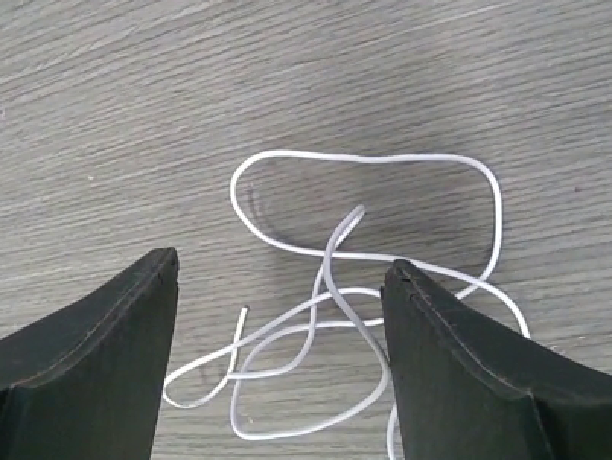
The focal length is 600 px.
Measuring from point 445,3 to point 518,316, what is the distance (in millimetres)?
98

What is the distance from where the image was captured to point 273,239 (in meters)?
0.21

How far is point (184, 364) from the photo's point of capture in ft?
0.73

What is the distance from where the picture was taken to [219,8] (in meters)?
0.21

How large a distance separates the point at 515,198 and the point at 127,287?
0.389 feet

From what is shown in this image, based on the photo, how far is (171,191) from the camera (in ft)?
0.72

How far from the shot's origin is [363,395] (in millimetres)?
202

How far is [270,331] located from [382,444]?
5.3 centimetres

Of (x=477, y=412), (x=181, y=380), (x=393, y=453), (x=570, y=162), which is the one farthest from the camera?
(x=181, y=380)

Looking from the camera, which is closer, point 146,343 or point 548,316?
point 146,343

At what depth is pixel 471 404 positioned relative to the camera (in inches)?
3.22

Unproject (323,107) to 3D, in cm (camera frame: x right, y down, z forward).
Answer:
(0.6, -4.1, 19.9)

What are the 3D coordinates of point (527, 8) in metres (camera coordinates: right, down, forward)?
(0.066, -0.066, 0.176)

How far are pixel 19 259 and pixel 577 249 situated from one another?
8.36 inches

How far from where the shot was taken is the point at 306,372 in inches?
8.18

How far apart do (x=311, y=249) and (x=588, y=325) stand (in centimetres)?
8.8

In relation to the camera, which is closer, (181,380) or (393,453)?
(393,453)

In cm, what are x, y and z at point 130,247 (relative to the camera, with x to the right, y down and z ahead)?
(-6.8, 0.7, 22.8)

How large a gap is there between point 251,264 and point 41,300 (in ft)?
0.32

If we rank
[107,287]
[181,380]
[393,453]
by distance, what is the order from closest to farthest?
[107,287] → [393,453] → [181,380]

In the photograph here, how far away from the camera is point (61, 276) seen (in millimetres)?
240

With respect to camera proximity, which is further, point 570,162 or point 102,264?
point 102,264

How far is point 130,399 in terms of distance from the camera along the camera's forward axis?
0.356ft
